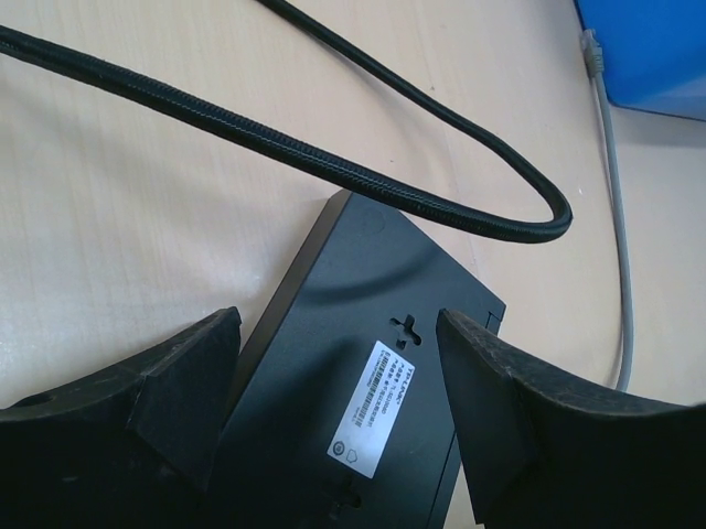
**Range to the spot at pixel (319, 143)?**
Approx. 205 millimeters

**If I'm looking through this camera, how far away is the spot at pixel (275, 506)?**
Approx. 137 millimeters

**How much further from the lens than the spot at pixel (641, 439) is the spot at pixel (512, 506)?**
Approx. 37 millimeters

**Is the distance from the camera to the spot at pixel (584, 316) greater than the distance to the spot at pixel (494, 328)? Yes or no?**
Yes

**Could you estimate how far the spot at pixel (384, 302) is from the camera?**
Approx. 177 millimeters

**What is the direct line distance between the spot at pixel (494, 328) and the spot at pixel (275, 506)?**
Approx. 129 millimeters

